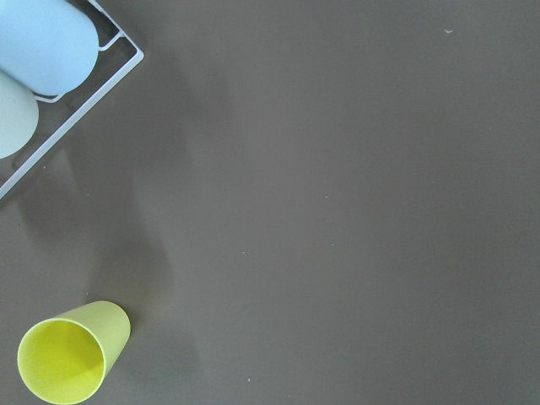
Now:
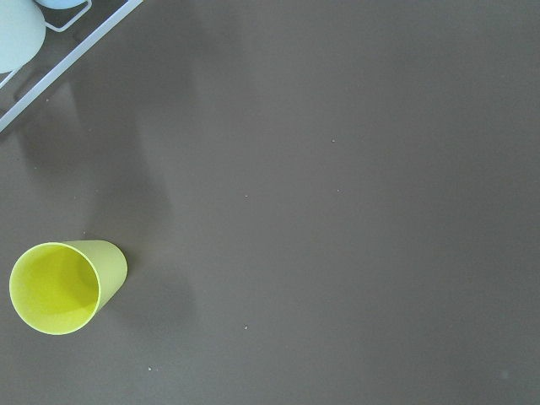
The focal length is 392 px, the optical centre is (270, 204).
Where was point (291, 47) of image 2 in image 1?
[280, 106]
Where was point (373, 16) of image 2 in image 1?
[358, 72]
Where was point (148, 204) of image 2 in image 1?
[148, 264]
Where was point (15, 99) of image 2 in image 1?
[14, 166]
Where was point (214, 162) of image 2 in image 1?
[210, 220]
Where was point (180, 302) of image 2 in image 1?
[183, 357]
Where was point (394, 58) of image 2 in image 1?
[381, 112]
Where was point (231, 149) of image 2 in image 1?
[226, 207]
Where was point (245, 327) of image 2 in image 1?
[248, 379]
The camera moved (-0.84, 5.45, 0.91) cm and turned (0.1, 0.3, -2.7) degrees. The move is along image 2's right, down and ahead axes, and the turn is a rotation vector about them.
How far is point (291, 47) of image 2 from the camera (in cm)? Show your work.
Same point in image 1: (280, 106)
Lens distortion: small
Corrected for the turn = (280, 106) rotated by (-0.1, -0.3, 2.7) degrees = (283, 107)
Parallax in y = 107 - 47 = 60 px
Pixels from centre = 107 - 204 = -97 px
Depth = (focal length × move down - pixels from centre × move ahead) / parallax = (392 × 5.45 - (-97) × 0.91) / 60 = (2136.4 - (-88.27)) / 60 = 2224.67 / 60 = 37.1 cm
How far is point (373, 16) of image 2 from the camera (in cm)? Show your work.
Same point in image 1: (358, 72)
Lens distortion: small
Corrected for the turn = (358, 72) rotated by (-0.1, -0.3, 2.7) degrees = (362, 77)
Parallax in y = 77 - 16 = 61 px
Pixels from centre = 77 - 204 = -127 px
Depth = (focal length × move down - pixels from centre × move ahead) / parallax = (392 × 5.45 - (-127) × 0.91) / 61 = (2136.4 - (-115.57)) / 61 = 2251.97 / 61 = 36.9 cm
